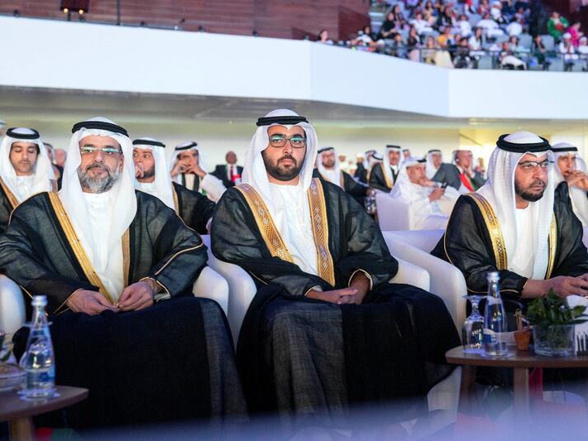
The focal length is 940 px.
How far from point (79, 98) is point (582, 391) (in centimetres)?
1059

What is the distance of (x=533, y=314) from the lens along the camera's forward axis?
3.33 m

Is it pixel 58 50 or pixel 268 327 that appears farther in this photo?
pixel 58 50

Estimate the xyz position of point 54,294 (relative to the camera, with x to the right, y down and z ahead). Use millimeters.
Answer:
(-1000, 307, 3924)

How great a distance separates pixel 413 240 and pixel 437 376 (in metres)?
1.37

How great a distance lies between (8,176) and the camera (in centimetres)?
718

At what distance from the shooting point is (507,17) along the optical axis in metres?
19.5

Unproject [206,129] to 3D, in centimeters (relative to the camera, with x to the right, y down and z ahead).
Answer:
(-170, -176, 1817)

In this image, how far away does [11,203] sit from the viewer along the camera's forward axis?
687 centimetres

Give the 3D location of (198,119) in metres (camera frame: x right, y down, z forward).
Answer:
(-1.73, -1.83, 17.08)

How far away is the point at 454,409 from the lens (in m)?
4.10

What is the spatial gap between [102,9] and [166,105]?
1.78m

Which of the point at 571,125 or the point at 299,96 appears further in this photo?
the point at 571,125

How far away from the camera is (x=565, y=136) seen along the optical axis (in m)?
21.4

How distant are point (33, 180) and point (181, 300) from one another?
3800 millimetres

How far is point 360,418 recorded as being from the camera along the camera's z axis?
147 inches

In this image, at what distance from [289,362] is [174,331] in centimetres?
48

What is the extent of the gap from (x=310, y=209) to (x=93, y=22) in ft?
28.1

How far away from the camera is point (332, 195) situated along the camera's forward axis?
4791 millimetres

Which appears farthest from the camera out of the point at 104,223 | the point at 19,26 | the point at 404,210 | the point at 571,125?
the point at 571,125

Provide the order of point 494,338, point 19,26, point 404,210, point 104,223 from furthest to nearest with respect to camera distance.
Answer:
1. point 19,26
2. point 404,210
3. point 104,223
4. point 494,338

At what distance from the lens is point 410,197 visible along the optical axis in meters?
9.64

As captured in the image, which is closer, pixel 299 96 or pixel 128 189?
pixel 128 189
